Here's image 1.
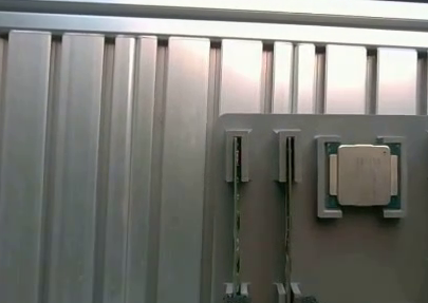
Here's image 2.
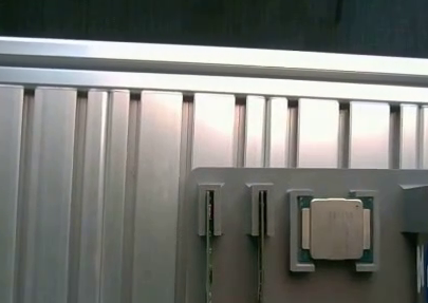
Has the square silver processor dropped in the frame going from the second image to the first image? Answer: no
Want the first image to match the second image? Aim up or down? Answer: up
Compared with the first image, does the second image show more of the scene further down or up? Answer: up
